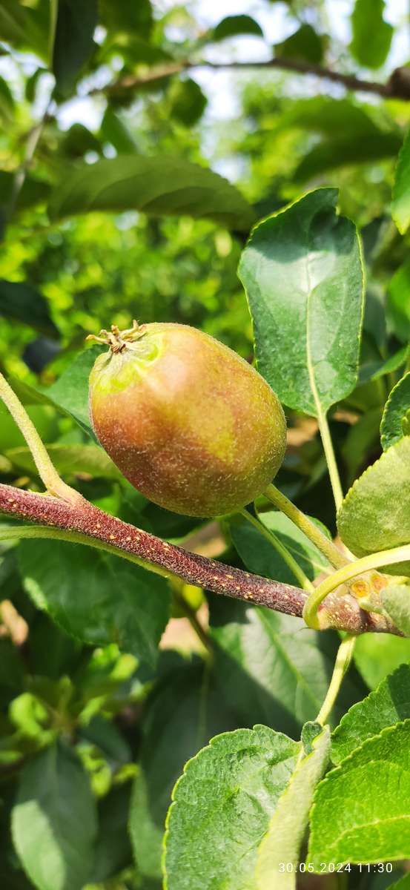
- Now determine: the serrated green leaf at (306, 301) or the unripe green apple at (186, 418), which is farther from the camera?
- the serrated green leaf
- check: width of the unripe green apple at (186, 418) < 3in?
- yes
